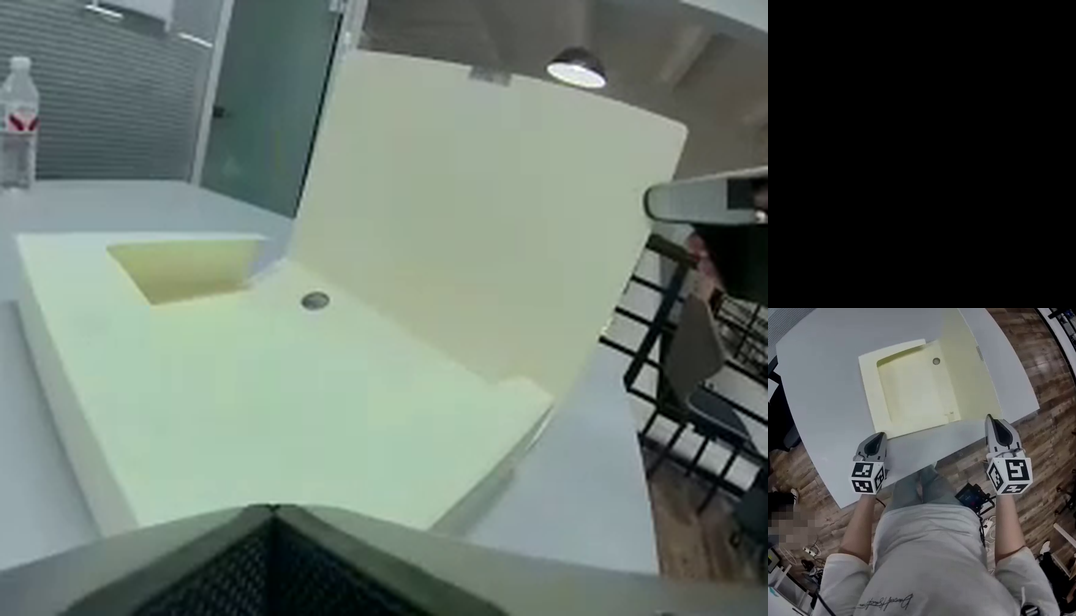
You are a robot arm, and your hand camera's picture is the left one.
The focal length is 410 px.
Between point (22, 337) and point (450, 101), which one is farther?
point (450, 101)

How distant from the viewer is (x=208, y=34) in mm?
1312

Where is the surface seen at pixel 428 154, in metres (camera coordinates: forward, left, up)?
(0.371, -0.044, 0.140)

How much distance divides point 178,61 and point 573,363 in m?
1.60

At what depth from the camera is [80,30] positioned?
87.6 centimetres

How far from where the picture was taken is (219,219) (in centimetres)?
67.3

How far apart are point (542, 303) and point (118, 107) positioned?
4.753 ft

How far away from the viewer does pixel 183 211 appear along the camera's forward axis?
0.66 metres

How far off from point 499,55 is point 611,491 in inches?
177.89

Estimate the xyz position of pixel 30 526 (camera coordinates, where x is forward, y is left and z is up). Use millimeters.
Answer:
(110, 132, -89)

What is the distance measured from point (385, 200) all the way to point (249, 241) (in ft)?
0.45

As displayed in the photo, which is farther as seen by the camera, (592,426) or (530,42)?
(530,42)

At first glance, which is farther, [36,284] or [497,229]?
[497,229]

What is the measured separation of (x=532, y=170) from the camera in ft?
1.08

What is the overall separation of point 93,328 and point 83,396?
5.0 cm

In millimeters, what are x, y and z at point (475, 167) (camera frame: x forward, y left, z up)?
(350, -81, 119)

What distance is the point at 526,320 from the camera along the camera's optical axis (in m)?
0.32

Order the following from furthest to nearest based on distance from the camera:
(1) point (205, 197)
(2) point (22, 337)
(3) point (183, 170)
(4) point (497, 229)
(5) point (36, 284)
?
(3) point (183, 170)
(1) point (205, 197)
(4) point (497, 229)
(2) point (22, 337)
(5) point (36, 284)

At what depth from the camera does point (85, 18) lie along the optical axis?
34.33 inches

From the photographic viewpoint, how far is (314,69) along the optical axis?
2113mm

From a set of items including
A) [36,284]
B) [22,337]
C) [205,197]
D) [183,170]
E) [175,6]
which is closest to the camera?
[36,284]

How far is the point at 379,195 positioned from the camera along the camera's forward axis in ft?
1.29

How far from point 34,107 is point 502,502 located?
782 mm
